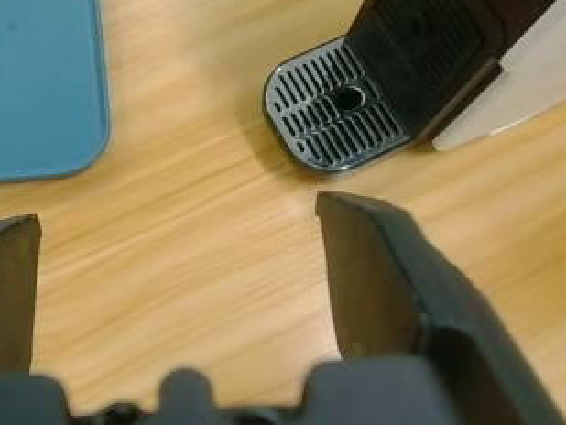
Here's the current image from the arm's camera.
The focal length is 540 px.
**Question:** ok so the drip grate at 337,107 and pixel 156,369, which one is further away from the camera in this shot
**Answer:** the drip grate at 337,107

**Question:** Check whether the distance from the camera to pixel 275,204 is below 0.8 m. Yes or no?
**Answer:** yes

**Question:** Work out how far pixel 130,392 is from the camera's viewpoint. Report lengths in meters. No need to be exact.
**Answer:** about 0.30 m

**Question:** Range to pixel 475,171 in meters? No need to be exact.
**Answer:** about 0.39 m

